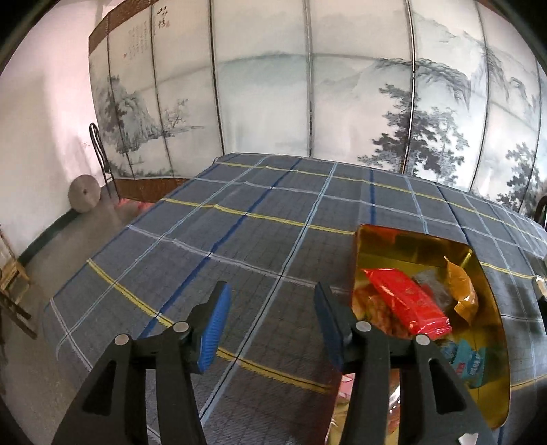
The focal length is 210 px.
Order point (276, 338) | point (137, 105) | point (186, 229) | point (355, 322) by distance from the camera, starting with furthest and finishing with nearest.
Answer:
1. point (137, 105)
2. point (186, 229)
3. point (276, 338)
4. point (355, 322)

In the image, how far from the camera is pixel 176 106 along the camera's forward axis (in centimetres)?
104.6

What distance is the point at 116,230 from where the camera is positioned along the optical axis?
1530 millimetres

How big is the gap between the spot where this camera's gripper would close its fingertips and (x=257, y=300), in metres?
0.096

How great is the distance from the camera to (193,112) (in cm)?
104.3

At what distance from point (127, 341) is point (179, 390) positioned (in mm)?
34

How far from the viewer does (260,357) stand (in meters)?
0.164

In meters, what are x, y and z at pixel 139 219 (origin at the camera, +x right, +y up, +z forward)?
(-0.268, 0.027, 0.365)

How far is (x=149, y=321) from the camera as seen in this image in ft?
0.625

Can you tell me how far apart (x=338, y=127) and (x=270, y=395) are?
1051 mm

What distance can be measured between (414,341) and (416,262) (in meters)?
0.224

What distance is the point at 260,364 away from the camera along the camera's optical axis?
15.9cm

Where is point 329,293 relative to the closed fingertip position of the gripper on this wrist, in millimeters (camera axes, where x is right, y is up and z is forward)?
(28, 5, -33)

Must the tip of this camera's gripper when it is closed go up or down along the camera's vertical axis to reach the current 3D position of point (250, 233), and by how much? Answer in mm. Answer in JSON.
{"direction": "up", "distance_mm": 33}

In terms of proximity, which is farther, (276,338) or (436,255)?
(436,255)

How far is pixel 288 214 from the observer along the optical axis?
350mm

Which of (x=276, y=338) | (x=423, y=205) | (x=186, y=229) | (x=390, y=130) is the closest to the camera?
(x=276, y=338)

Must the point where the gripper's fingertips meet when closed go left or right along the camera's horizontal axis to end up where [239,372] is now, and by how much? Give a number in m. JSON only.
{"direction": "left", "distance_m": 0.029}

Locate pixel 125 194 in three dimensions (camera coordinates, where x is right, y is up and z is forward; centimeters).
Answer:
(-152.8, 39.5, 177.0)

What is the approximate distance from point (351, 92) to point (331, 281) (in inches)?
36.54

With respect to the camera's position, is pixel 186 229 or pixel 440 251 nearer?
pixel 440 251

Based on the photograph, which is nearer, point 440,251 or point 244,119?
point 440,251

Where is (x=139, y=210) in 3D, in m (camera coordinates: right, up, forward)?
(-1.298, 0.222, 1.754)

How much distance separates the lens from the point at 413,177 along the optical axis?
49.1 cm

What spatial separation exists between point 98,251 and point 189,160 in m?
1.137

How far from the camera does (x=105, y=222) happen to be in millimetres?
1655

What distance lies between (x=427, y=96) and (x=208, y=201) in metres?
1.020
